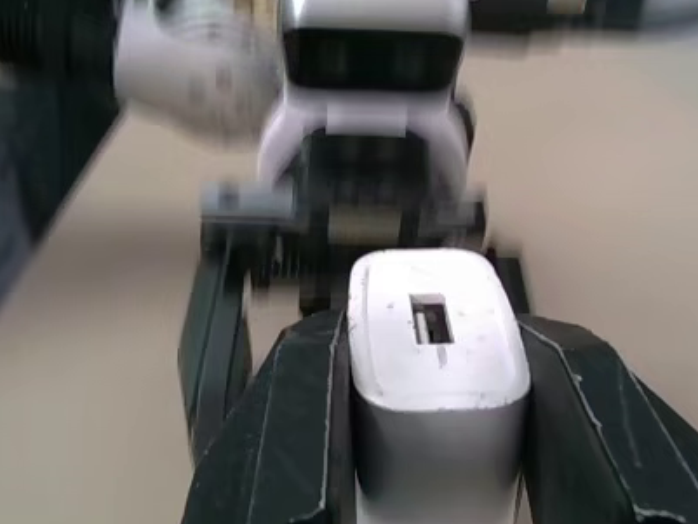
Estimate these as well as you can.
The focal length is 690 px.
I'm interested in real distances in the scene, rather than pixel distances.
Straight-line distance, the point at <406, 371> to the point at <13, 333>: 19.9 centimeters.
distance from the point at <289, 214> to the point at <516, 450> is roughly 10.4 centimeters
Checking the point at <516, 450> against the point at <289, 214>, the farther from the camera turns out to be the point at <289, 214>.
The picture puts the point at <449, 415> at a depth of 7.7 centimeters.
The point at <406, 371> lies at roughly 8.1 centimeters from the camera.
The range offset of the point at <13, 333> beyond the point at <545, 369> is 15.7 centimeters.
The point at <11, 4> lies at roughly 22.5 centimeters from the camera.
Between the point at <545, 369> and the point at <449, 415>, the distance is 1.3 centimeters.
